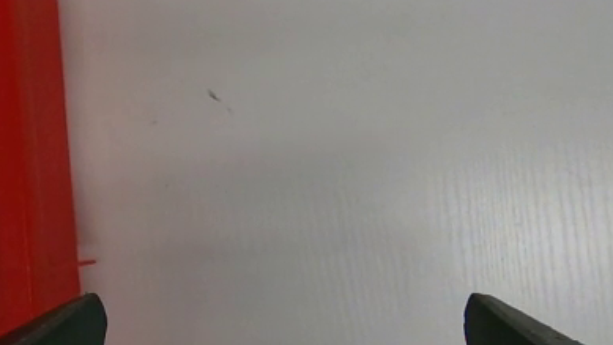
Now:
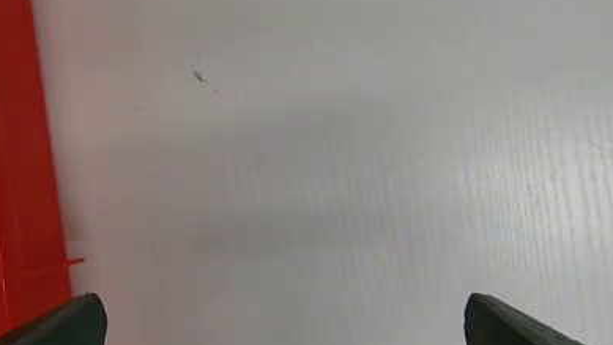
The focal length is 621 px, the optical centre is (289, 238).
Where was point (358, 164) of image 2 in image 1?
[357, 182]
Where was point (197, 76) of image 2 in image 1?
[211, 95]
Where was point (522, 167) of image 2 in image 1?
[507, 191]
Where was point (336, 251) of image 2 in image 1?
[334, 262]
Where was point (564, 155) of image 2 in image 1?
[546, 181]
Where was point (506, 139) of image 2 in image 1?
[494, 165]
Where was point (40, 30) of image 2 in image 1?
[65, 46]
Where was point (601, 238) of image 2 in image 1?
[577, 259]
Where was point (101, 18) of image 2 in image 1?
[124, 37]
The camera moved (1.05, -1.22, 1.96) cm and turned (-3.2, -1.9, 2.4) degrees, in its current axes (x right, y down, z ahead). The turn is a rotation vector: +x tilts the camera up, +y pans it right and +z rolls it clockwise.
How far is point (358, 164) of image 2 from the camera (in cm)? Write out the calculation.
Same point in image 1: (357, 182)
Lens distortion: small
Without the rotation = (357, 182) rotated by (3.2, 1.9, -2.4) degrees = (375, 143)
Disparity in y = 143 - 164 = -21 px
Pixels from centre = 143 - 238 = -95 px
Depth = (focal length × move down - pixels from centre × move ahead) / disparity = (621 × (-1.22) - (-95) × 1.96) / (-21) = (-757.62 - (-186.2)) / (-21) = -571.42 / (-21) = 27.2 cm
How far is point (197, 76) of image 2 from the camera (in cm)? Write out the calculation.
Same point in image 1: (211, 95)
Lens distortion: small
Without the rotation = (211, 95) rotated by (3.2, 1.9, -2.4) degrees = (224, 62)
Disparity in x = 224 - 197 = 27 px
Pixels from centre = 224 - 289 = -65 px
Depth = (focal length × move right - pixels from centre × move ahead) / disparity = (621 × 1.05 - (-65) × 1.96) / 27 = (652.05 - (-127.4)) / 27 = 779.45 / 27 = 28.9 cm
